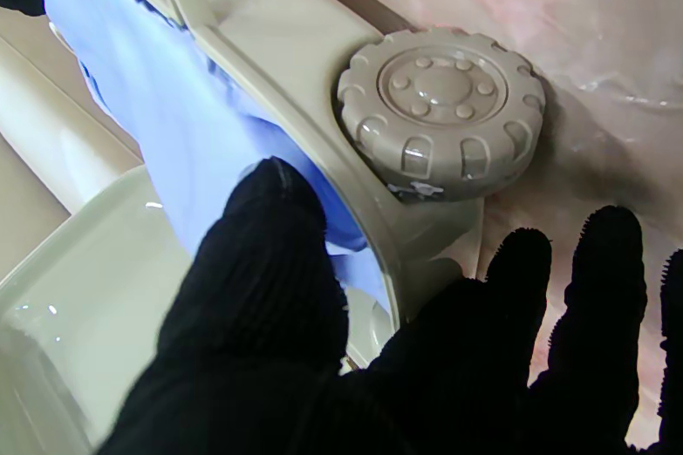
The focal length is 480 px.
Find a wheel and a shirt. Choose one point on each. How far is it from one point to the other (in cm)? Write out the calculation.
Wheel: at (441, 109), depth ≈ 11.3 cm
Shirt: at (167, 96), depth ≈ 15.1 cm
Difference across the image ≈ 8.6 cm
Depth difference = 15.1 − 11.3 = 3.8 cm
Distance = √(difference across the image² + depth difference²) = √(8.6² + 3.8²) = 9.4 cm
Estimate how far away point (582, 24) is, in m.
0.121
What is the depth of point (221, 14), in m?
0.126
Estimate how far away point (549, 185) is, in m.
0.165
